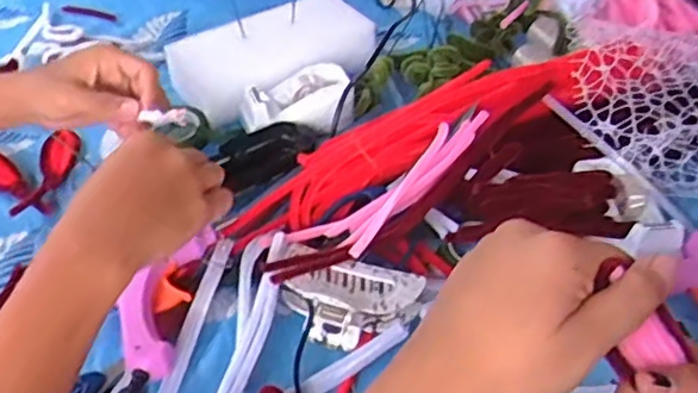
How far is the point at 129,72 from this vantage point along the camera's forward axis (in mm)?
589

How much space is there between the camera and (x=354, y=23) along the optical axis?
0.746 meters

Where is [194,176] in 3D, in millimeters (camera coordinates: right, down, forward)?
(-102, -13, 491)

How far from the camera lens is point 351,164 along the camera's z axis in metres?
0.580

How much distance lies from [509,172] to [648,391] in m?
0.276

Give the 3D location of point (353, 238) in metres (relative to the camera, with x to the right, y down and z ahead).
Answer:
(0.003, 0.031, 0.533)

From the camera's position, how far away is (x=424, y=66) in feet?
2.215

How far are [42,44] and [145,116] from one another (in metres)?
0.276

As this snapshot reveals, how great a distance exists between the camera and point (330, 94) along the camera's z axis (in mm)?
660

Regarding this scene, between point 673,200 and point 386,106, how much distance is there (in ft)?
0.871

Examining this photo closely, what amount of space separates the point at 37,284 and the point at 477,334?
23.2 centimetres

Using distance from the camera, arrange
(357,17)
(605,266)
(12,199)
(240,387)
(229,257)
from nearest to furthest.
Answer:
(605,266) < (240,387) < (229,257) < (12,199) < (357,17)

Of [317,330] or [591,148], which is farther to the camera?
[591,148]

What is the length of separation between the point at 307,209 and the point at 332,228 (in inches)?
1.43

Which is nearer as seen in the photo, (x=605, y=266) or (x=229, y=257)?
(x=605, y=266)

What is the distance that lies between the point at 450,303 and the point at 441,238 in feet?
0.849

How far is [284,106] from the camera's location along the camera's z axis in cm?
67.8

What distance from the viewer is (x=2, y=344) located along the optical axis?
0.367 m

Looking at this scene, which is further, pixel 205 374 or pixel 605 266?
pixel 205 374

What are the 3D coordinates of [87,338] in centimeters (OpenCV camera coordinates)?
(-14.2, 7.8, 40.2)

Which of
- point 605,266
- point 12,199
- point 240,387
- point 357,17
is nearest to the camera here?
point 605,266

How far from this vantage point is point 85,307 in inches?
15.86

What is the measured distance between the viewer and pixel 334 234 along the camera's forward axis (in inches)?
21.55
